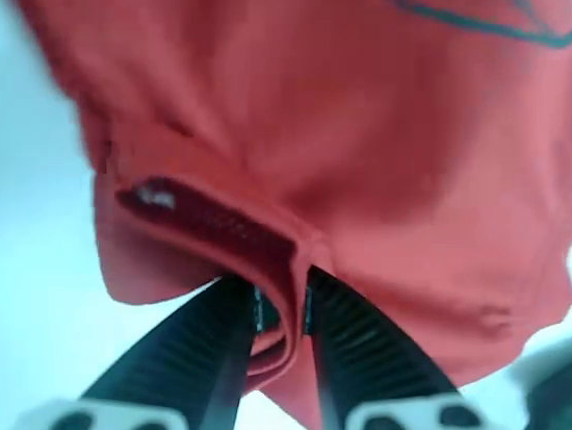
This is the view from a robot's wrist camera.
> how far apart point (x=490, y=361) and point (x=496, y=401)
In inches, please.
1.1
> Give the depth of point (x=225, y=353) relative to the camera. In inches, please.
3.8
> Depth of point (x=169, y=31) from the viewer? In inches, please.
5.2
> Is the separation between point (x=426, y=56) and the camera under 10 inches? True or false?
True
